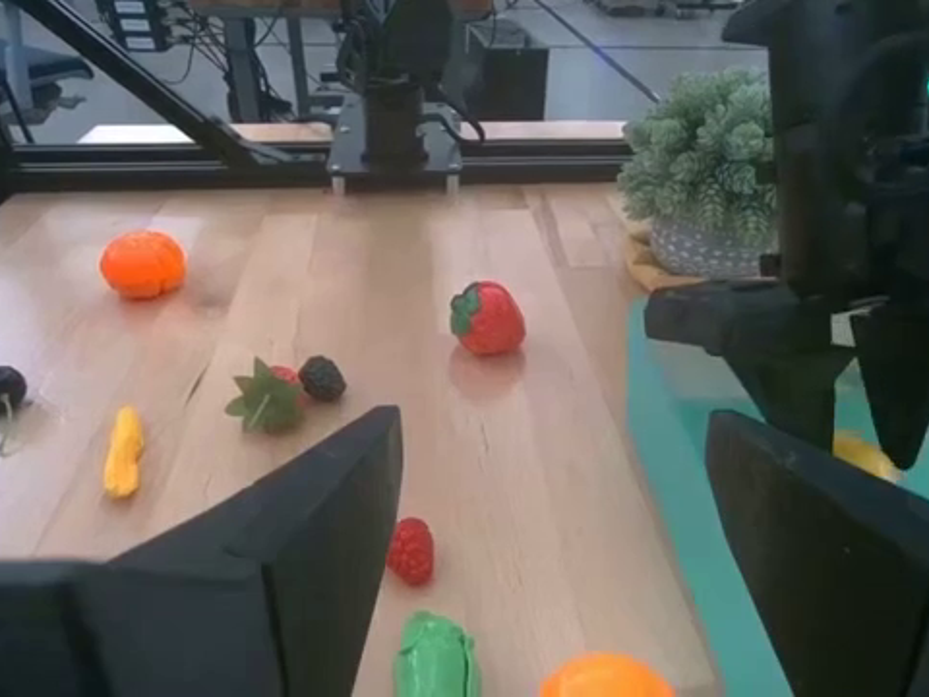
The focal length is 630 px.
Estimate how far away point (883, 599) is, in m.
0.065
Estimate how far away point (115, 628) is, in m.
0.040
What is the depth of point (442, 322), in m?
0.430
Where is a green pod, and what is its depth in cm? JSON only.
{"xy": [436, 661], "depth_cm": 21.9}
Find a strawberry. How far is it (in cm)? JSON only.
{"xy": [486, 318], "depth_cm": 38.1}
